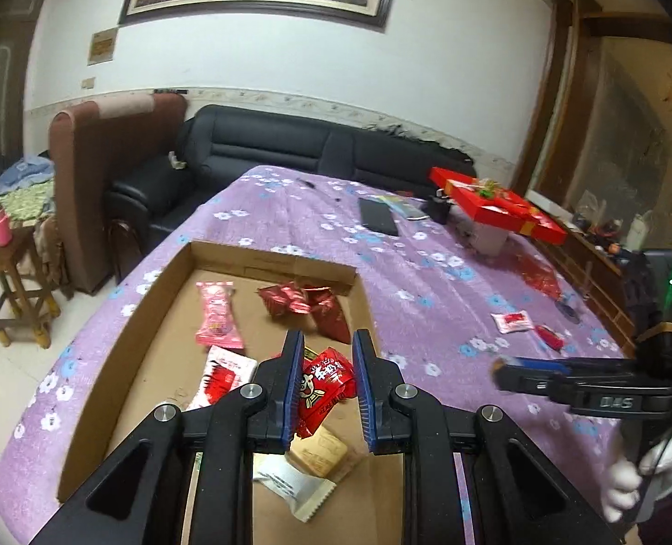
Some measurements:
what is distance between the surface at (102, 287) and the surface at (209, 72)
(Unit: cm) 147.4 centimeters.
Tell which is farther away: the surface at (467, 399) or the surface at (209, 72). The surface at (209, 72).
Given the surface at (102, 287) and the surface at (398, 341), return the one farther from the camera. The surface at (102, 287).
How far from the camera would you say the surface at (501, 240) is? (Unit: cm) 58.6 centimeters.
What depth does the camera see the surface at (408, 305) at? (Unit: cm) 36.9 centimeters.
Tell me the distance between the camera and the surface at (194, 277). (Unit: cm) 30.5 centimeters.
